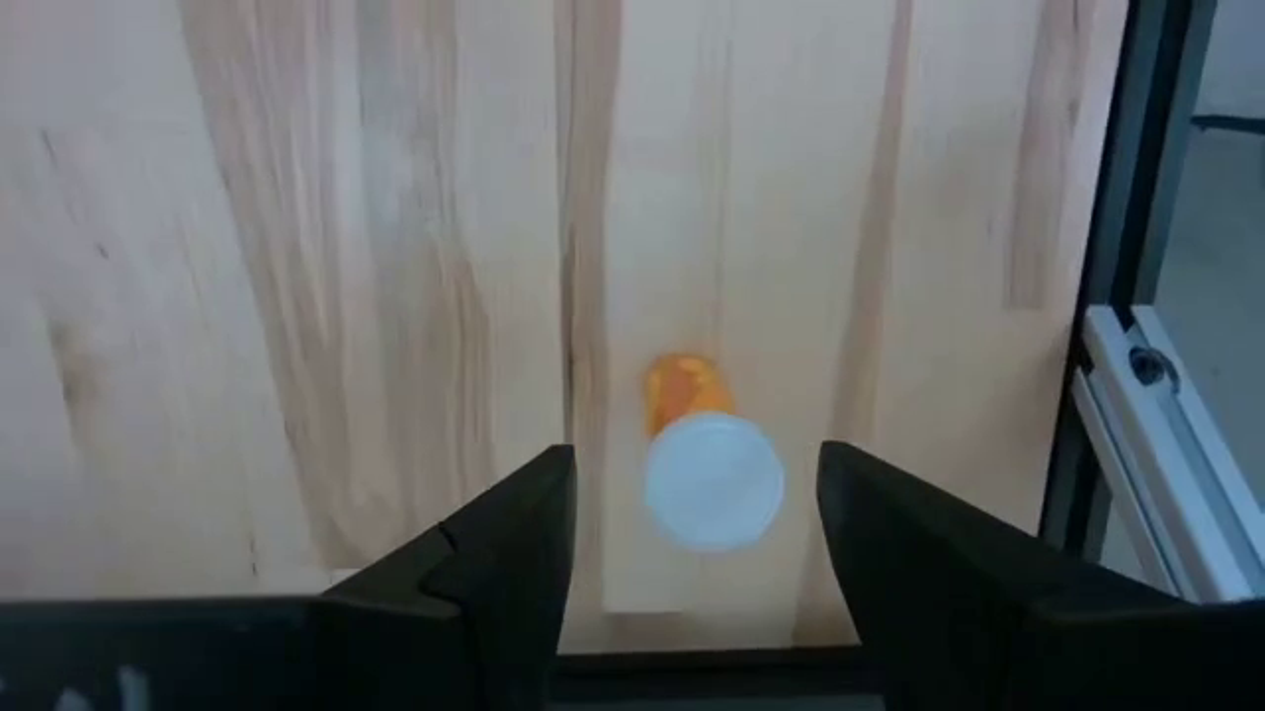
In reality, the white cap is 26 mm wide.
